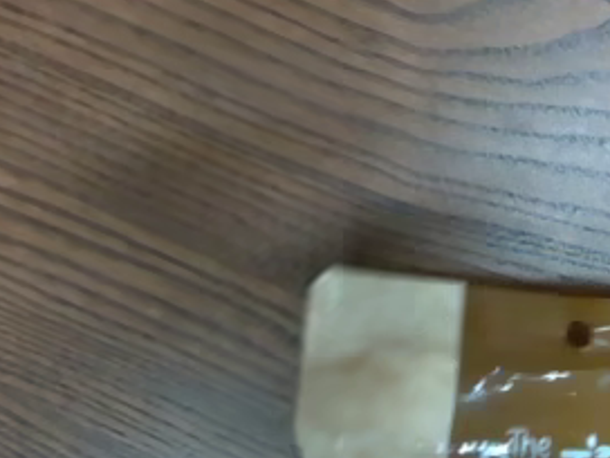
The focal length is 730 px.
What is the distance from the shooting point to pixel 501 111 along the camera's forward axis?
0.227m

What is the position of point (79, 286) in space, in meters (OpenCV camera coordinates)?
(-0.076, 0.019, 0.251)

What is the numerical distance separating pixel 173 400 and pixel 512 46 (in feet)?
0.529

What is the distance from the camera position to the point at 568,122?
0.737 feet

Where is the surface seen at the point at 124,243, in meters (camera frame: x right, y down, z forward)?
(-0.060, 0.005, 0.248)

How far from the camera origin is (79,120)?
24.5 cm

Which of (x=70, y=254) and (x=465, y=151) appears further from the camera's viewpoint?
(x=70, y=254)

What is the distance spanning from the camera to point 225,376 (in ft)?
0.816

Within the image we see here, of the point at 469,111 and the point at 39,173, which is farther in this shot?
the point at 39,173

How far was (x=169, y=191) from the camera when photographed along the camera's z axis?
244 mm

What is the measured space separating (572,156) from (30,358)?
0.193 meters

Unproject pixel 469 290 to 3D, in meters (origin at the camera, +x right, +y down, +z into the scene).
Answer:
(0.053, 0.019, 0.232)

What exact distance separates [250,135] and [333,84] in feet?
0.104

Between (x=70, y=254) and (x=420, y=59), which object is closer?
(x=420, y=59)

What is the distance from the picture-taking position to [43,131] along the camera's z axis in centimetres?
24.7

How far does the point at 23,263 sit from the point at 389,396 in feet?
0.429

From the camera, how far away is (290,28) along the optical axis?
232mm

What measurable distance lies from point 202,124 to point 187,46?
0.026 m

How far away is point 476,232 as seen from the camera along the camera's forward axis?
0.763 ft

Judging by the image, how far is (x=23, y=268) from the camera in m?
0.253
